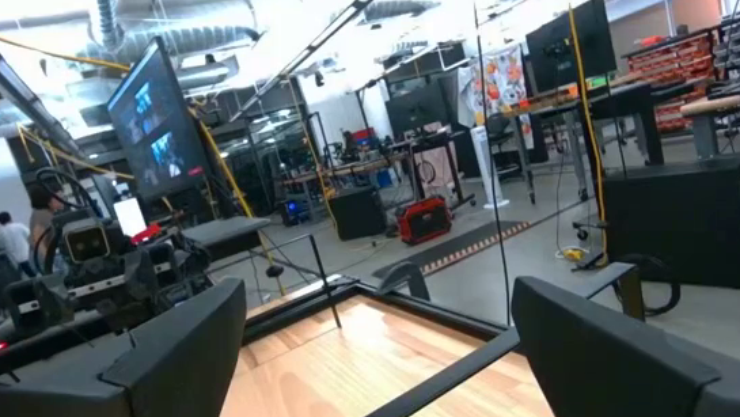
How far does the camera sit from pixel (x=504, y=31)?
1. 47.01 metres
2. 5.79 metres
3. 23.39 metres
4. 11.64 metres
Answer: 2
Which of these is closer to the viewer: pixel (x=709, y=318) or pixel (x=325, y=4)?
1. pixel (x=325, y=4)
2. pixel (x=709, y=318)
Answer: 2
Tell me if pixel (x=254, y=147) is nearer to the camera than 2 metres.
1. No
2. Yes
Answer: 1
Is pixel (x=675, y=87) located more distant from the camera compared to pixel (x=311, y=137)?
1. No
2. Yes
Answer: 1
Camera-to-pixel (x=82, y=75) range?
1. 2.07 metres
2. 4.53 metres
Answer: 2
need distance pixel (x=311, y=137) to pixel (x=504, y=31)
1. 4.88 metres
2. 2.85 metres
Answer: 2
